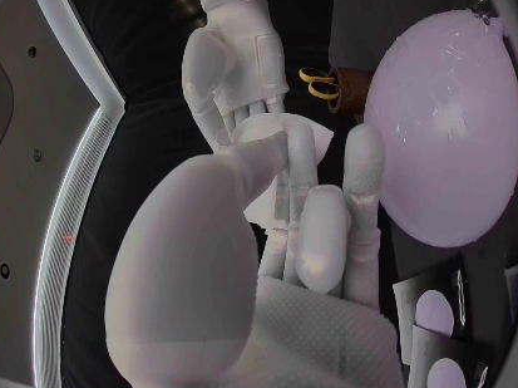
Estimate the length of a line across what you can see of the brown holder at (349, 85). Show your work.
Physical span: about 7.6 cm
Endpoints: (346, 114), (352, 69)
Span in the image = sqrt((352 - 346)^2 + (114 - 69)^2) = 45 px
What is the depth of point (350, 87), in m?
0.26
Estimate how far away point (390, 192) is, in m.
0.11
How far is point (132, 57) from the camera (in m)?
0.88
